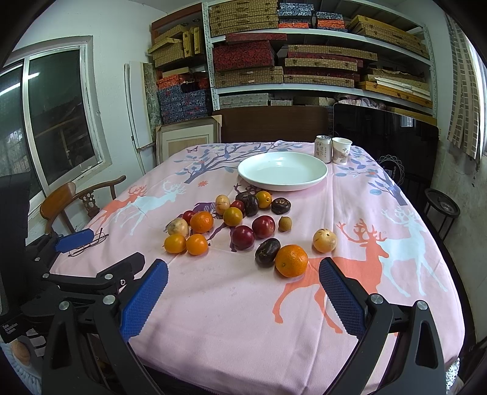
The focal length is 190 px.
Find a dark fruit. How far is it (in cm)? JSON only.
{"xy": [262, 225], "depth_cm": 31.5}
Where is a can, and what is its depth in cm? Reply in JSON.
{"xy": [323, 142], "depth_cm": 56.4}
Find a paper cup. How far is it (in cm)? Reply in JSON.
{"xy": [342, 145], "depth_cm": 53.7}
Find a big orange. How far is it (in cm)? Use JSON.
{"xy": [291, 258], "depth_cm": 23.8}
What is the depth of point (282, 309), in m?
0.209
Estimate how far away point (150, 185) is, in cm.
55.0
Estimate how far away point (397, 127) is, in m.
0.926
